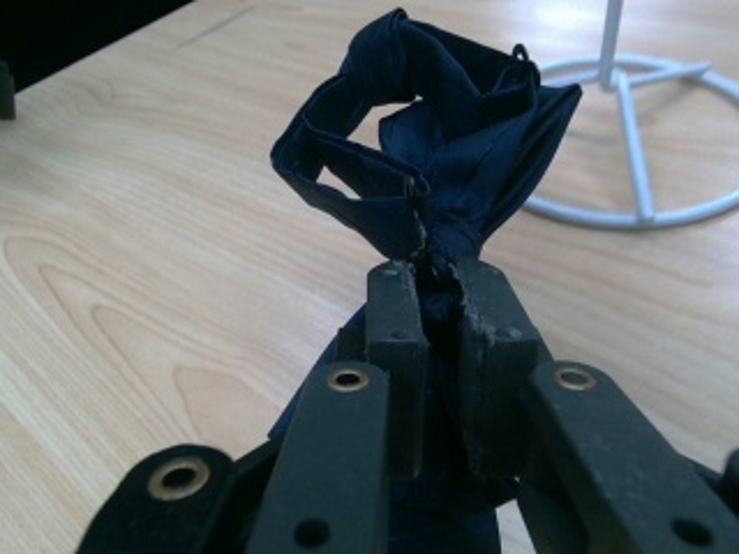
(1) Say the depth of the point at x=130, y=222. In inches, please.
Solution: ~10.0 inches
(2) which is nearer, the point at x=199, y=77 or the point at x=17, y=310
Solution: the point at x=17, y=310
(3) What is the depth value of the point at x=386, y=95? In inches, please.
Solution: ~6.0 inches
